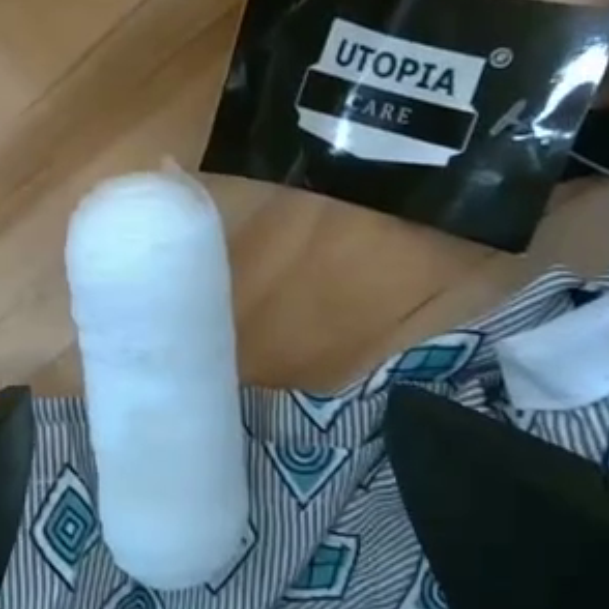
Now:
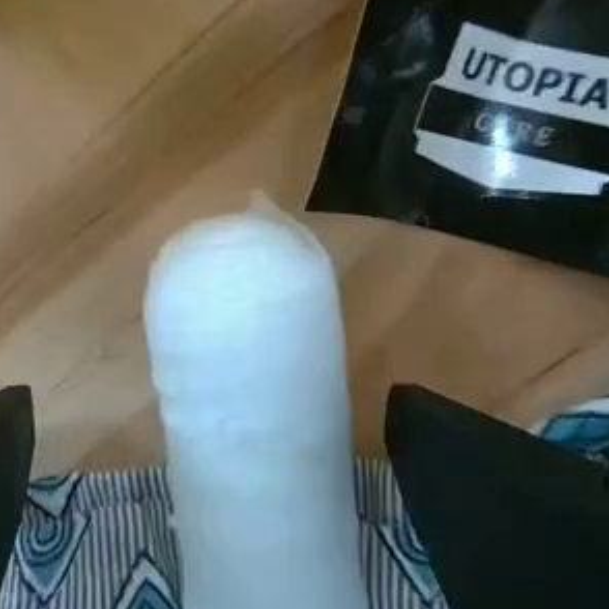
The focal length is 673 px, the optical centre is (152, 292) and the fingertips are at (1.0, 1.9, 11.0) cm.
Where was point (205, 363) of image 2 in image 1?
[114, 296]
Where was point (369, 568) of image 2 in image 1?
[255, 476]
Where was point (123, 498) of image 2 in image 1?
[52, 420]
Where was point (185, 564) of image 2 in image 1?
[100, 476]
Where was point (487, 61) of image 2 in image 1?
[358, 50]
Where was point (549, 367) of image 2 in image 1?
[414, 309]
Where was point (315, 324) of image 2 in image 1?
[201, 262]
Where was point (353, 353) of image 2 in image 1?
[242, 290]
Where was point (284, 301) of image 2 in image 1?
[173, 242]
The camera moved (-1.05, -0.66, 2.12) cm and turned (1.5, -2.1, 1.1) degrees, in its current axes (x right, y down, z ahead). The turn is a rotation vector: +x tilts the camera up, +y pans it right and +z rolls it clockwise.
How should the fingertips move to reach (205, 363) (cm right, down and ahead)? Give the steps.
In image 1: (114, 296)
Lens distortion: small
Without the rotation = (114, 296) rotated by (-1.5, 2.1, -1.1) degrees = (139, 314)
Parallax in x = 139 - 205 = -66 px
Pixels from centre = 139 - 152 = -13 px
Depth = (focal length · move right - pixels from centre · move ahead) / parallax = (673 · (-1.05) - (-13) · 2.12) / (-66) = (-706.65 - (-27.56)) / (-66) = -679.09 / (-66) = 10.3 cm
Right of the camera = (x - centre x) · depth / focal length = (205 - 152) · 10.3 / 673 = 0.8 cm
Down from the camera = (y - centre y) · depth / focal length = (363 - 292) · 10.3 / 673 = 1.1 cm
Offset = (right, down, depth) - fingertips = (0.8, 1.1, 10.3) - (1.0, 1.9, 11.0) = (-0.2, -0.8, -0.7) cm
Between the fingers? yes
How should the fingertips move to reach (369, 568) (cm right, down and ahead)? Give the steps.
In image 1: (255, 476)
Lens distortion: small
Without the rotation = (255, 476) rotated by (-1.5, 2.1, -1.1) degrees = (285, 494)
Parallax in x = 285 - 369 = -84 px
Pixels from centre = 285 - 152 = 133 px
Depth = (focal length · move right - pixels from centre · move ahead) / parallax = (673 · (-1.05) - 133 · 2.12) / (-84) = (-706.65 - 281.96) / (-84) = -988.61 / (-84) = 11.8 cm
Right of the camera = (x - centre x) · depth / focal length = (369 - 152) · 11.8 / 673 = 3.8 cm
Down from the camera = (y - centre y) · depth / focal length = (568 - 292) · 11.8 / 673 = 4.8 cm
Offset = (right, down, depth) - fingertips = (3.8, 4.8, 11.8) - (1.0, 1.9, 11.0) = (2.8, 2.9, 0.8) cm
Between the fingers? no
